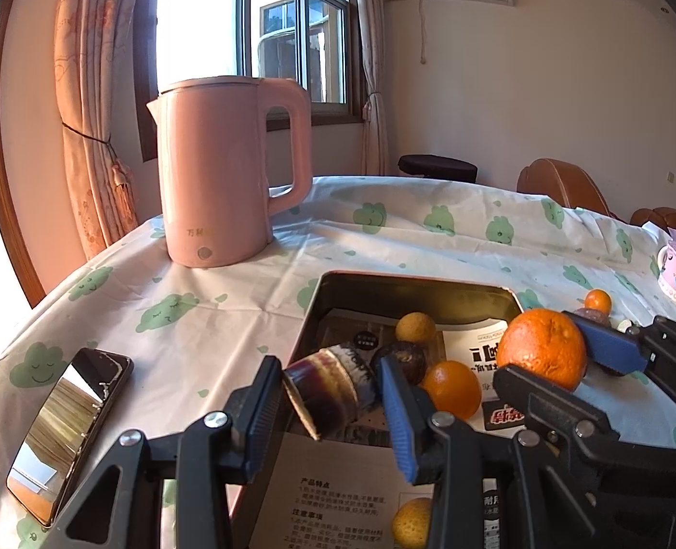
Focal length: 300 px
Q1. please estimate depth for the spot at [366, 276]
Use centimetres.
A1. 21.7 cm

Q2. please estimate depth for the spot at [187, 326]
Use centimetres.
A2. 22.9 cm

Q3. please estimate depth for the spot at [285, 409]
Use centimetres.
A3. 15.5 cm

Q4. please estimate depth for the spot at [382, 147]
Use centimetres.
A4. 219.5 cm

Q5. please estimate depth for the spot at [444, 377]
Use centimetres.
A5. 14.9 cm

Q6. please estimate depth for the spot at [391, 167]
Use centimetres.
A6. 239.8 cm

